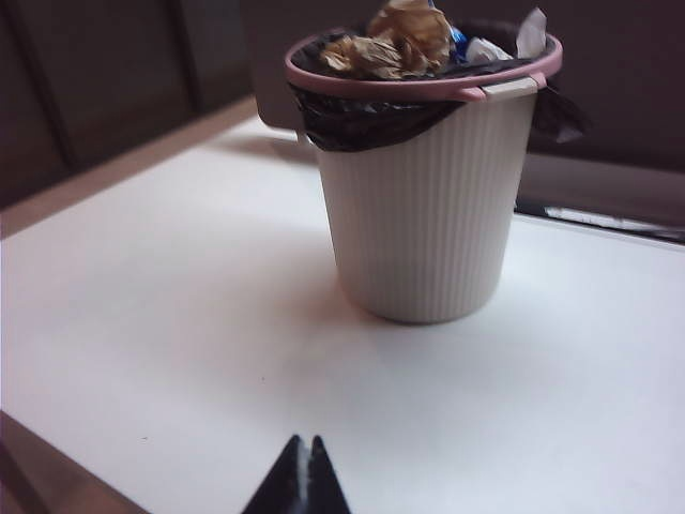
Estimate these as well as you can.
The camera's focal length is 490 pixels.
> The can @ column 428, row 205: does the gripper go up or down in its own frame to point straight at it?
down
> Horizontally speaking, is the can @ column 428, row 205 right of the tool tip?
yes
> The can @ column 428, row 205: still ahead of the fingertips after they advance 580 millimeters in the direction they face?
no
